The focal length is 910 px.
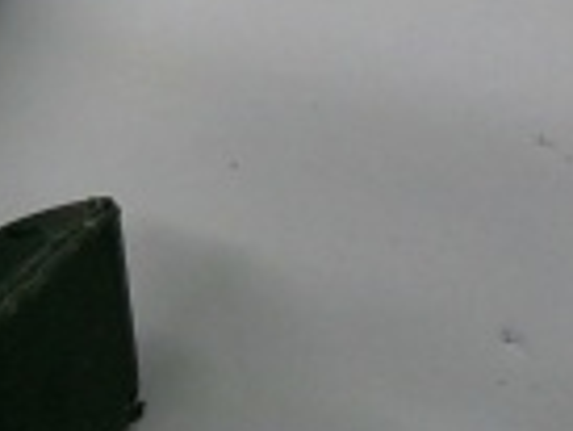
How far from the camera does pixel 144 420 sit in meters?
0.10

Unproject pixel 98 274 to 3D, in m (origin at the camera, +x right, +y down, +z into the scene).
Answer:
(-0.017, 0.005, 0.086)

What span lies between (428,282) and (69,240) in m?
0.04

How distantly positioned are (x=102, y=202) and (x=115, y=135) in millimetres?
32

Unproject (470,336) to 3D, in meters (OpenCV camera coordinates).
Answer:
(0.021, 0.014, 0.101)

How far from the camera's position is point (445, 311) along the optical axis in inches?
4.06

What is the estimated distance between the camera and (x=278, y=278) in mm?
108

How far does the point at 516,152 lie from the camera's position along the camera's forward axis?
111mm

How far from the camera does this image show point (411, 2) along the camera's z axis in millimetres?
124

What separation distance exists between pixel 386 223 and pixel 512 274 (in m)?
0.02

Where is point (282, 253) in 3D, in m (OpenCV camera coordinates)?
(0.000, 0.004, 0.109)

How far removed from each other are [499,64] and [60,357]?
2.69 inches

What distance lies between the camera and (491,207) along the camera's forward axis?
0.11m

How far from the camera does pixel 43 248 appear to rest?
8.1 centimetres

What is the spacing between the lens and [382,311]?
0.10 m

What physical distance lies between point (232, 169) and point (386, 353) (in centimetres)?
3.1

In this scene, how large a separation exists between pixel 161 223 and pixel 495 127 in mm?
43

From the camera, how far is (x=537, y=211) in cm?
10.7
